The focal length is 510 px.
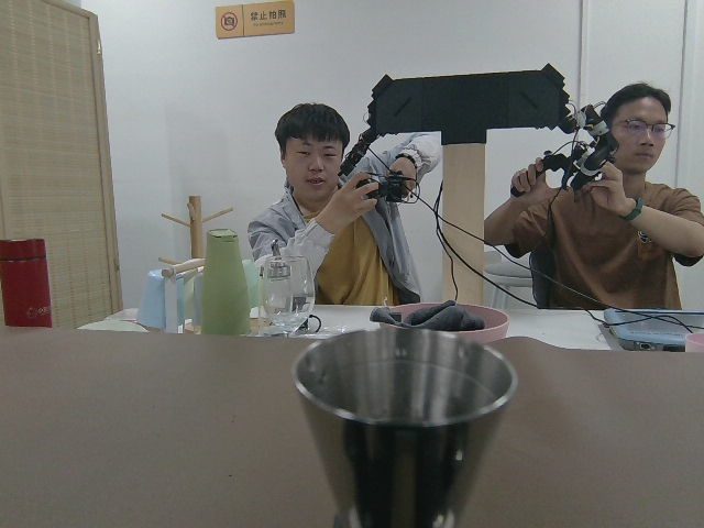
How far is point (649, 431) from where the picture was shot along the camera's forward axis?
373 millimetres

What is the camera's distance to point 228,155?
2.625m

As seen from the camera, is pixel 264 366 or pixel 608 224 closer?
pixel 264 366

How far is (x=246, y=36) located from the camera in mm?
2544

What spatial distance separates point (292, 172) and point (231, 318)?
0.679 metres

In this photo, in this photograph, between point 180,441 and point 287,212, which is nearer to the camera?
point 180,441

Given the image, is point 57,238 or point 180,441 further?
point 57,238

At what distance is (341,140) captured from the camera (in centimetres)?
130.1

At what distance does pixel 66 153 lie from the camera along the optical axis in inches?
67.35

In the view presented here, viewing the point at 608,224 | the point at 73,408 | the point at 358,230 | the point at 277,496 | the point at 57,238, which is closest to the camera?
the point at 277,496

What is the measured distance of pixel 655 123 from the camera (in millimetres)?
1468

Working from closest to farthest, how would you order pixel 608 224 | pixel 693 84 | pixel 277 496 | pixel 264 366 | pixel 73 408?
pixel 277 496, pixel 73 408, pixel 264 366, pixel 608 224, pixel 693 84

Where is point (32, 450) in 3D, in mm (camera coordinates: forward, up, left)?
(360, -130, 227)

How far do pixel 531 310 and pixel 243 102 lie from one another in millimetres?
1913

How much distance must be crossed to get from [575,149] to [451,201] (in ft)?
1.001

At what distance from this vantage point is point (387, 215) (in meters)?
1.379

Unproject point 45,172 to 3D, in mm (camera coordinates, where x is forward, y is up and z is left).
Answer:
(1643, 305, 988)

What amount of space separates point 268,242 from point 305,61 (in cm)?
148.5

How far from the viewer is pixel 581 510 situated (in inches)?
11.10

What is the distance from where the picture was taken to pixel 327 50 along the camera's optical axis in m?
2.494

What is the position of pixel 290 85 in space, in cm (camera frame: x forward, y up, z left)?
(254.0, 90.2, 30.5)

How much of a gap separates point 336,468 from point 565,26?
2584mm

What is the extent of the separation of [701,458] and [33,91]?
1.876 meters
